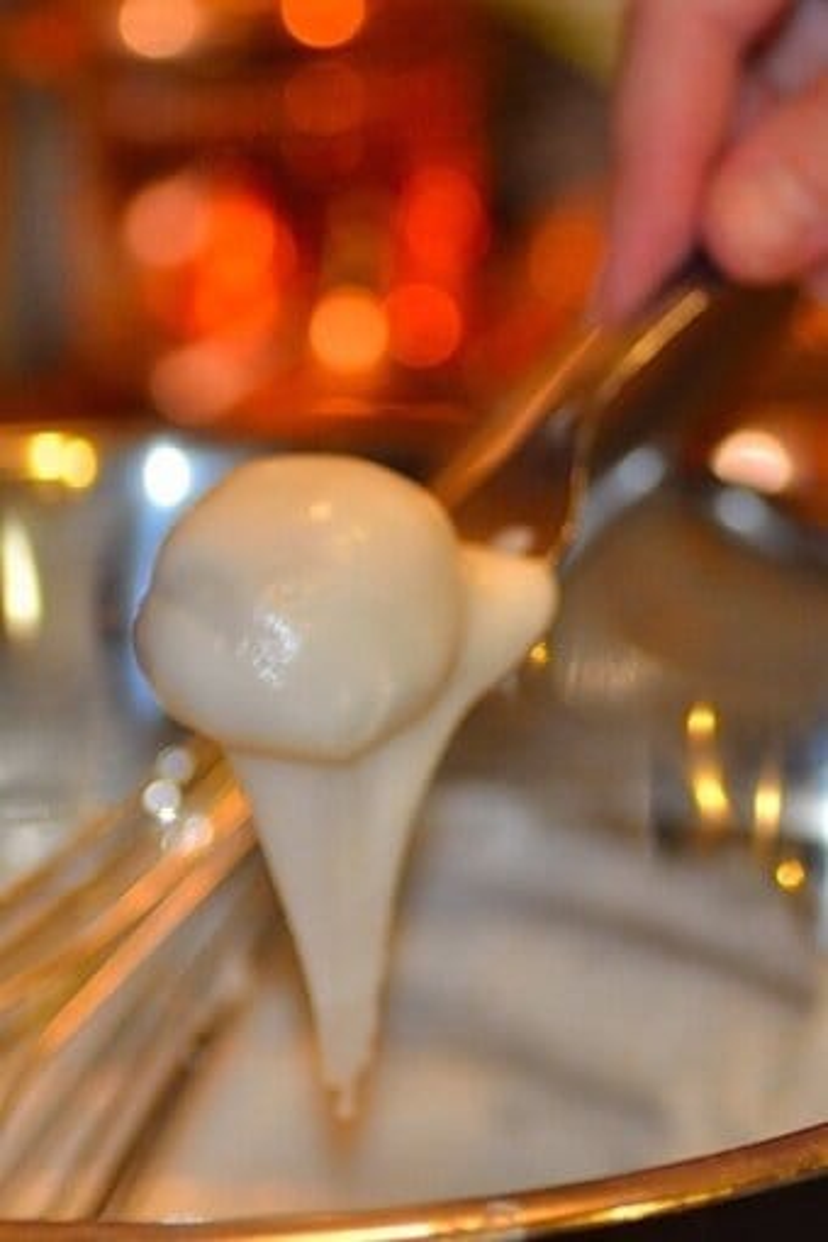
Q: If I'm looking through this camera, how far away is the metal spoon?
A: That's 518 mm.
